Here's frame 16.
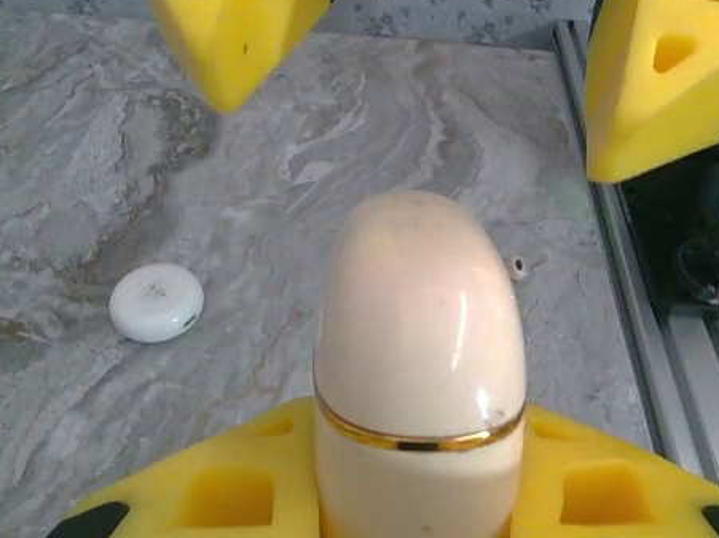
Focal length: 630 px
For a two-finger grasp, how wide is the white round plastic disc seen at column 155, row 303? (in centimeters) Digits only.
4.9
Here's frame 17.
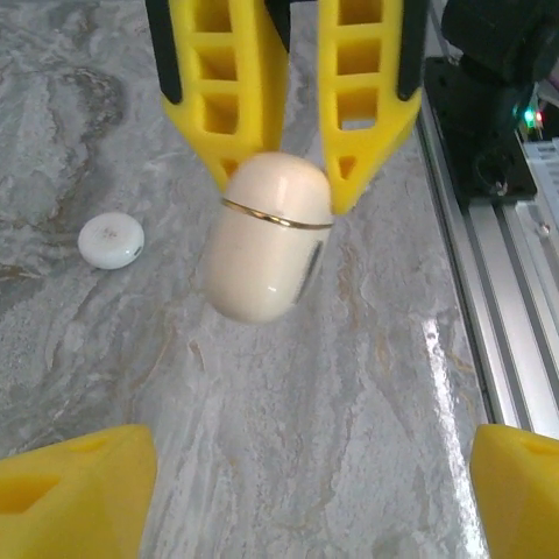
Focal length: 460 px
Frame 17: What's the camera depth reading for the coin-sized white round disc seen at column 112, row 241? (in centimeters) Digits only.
34.9
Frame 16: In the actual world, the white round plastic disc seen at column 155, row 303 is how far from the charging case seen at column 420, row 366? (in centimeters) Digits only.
31.4
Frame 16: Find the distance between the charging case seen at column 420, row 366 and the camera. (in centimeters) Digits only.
5.6
